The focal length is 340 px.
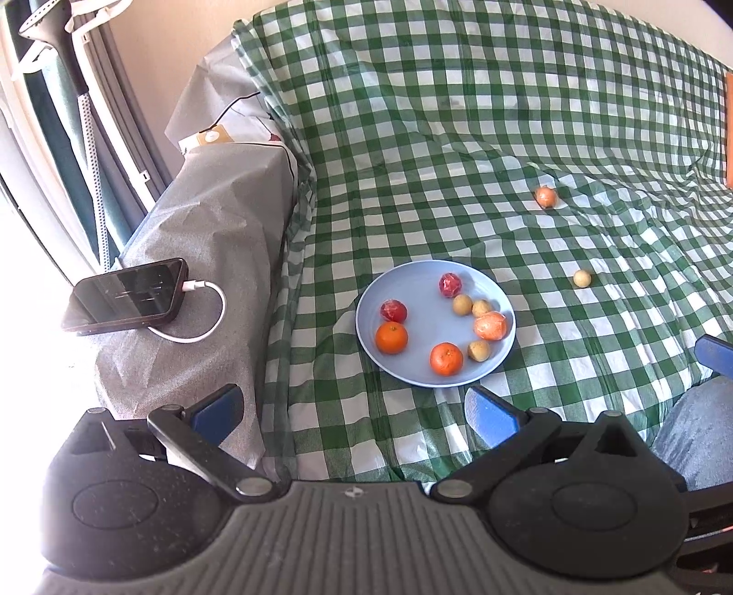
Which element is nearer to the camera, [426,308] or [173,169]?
[426,308]

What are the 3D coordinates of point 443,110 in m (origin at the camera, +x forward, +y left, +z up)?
(0.613, -0.181, 0.408)

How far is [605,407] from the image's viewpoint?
0.312 m

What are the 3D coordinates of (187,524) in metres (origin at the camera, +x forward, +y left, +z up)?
(0.043, 0.028, -0.036)

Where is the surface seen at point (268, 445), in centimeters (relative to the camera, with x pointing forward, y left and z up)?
(32.7, 9.3, -14.6)

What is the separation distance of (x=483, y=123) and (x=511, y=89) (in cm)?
10.9

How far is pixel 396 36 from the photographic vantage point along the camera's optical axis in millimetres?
528

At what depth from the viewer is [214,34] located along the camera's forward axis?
2.048ft

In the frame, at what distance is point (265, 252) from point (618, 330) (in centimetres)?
50.2

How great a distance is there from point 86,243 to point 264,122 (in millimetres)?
716

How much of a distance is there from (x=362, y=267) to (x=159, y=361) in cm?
32.8

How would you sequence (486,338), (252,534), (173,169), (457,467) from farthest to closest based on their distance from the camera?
(173,169) > (486,338) > (457,467) > (252,534)

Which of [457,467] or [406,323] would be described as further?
[406,323]

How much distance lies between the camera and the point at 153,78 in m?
0.691

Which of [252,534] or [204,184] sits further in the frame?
[204,184]

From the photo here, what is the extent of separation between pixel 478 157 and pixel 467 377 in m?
0.470

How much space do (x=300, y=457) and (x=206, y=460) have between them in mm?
289

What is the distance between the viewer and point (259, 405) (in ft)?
1.142

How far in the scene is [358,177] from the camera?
2.176 feet

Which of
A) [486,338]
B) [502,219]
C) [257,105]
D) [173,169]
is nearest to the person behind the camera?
[486,338]

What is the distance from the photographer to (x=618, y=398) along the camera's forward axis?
31.4cm

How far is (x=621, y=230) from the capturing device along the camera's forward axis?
0.498 meters

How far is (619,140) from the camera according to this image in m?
0.589
